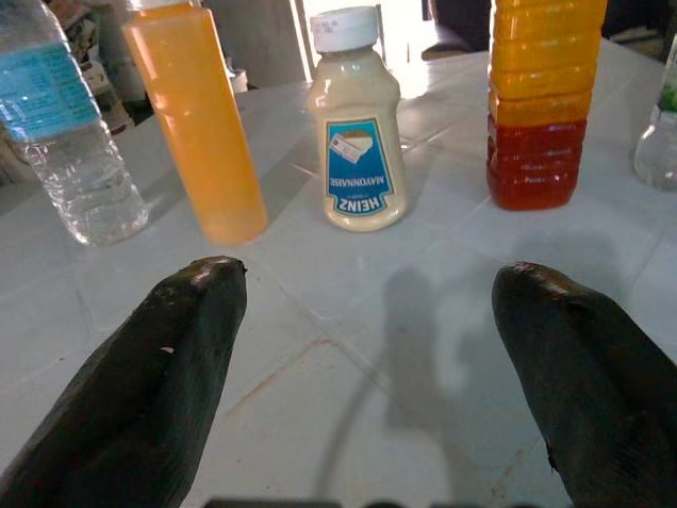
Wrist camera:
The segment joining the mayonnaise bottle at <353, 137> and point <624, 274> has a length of 6.6 inches.
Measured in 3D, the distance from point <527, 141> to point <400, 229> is 3.7 inches.
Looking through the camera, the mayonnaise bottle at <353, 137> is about 10.4 inches away.
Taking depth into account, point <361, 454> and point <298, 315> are 3.6 inches apart.
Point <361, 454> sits 6.7 inches from the camera.
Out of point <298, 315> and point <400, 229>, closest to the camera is point <298, 315>.
